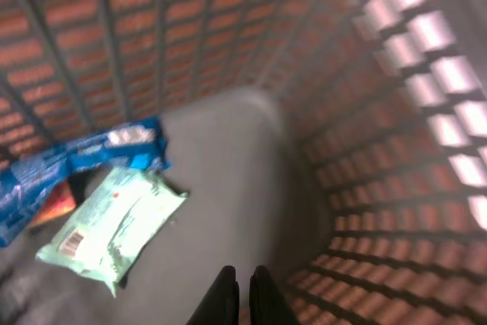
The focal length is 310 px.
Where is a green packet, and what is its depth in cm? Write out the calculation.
Location: (96, 245)
Endpoints: (77, 272), (150, 173)
Apparent span = sqrt((150 - 77)^2 + (272 - 173)^2) = 123 px
Physical span ≈ 11.7 cm
Distance = focal length * physical span / apparent span = 310 * 11.7 / 123 = 29.5 cm
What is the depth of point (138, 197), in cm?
31.9
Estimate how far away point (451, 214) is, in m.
0.250
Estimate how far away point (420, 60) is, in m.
0.222
